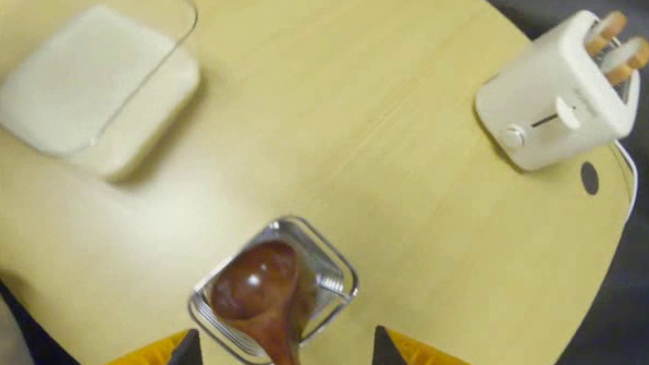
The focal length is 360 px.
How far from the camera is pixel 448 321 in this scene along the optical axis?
1.091 feet

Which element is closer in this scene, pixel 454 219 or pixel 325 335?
pixel 325 335

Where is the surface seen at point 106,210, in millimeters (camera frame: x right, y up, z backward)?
(-202, -28, -278)

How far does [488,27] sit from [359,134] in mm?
332

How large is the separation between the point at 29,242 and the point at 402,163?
15.57 inches

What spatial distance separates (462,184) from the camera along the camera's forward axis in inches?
14.62

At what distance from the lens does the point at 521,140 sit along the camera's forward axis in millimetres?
339

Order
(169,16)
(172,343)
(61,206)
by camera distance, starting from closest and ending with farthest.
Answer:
(172,343) → (61,206) → (169,16)

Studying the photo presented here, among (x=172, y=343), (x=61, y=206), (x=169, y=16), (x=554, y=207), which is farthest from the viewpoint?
(x=554, y=207)

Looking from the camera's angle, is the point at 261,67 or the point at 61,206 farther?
the point at 261,67

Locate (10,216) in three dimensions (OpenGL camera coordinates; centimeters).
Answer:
(-31.8, -3.4, -24.5)

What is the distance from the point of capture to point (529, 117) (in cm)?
31.9

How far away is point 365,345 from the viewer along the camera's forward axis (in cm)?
30.8

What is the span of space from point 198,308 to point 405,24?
1.458 ft

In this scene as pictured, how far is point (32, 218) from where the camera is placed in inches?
9.95

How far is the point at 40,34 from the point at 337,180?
41.8 centimetres

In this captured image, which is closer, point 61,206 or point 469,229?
point 61,206

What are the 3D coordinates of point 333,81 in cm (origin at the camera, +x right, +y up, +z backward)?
(1.1, 12.3, -36.1)

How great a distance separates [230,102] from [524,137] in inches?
12.39

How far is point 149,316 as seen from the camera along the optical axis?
0.267m

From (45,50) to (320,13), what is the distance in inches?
13.35

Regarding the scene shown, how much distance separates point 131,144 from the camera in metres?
0.255

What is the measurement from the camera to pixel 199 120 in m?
0.318
